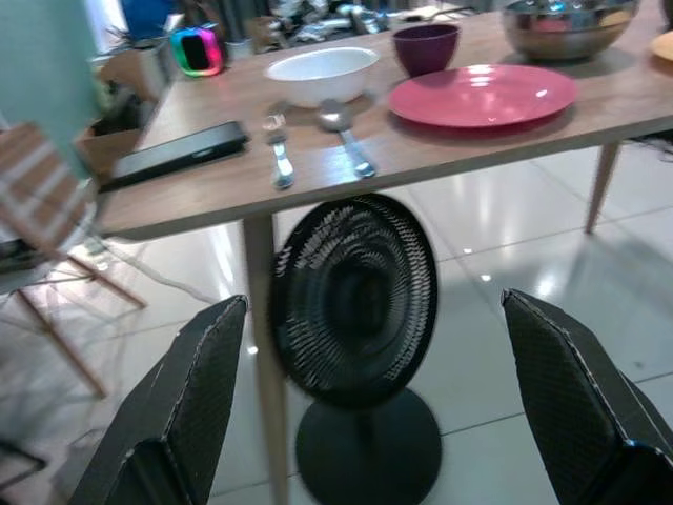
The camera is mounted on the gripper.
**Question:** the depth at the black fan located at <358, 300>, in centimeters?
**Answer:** 61.1cm

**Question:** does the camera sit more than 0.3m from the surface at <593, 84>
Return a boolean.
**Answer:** true

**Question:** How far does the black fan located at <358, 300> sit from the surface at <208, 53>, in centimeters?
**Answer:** 55.5cm

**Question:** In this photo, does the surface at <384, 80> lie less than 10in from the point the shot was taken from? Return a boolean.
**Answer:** false

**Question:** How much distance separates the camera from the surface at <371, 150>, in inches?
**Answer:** 17.9in

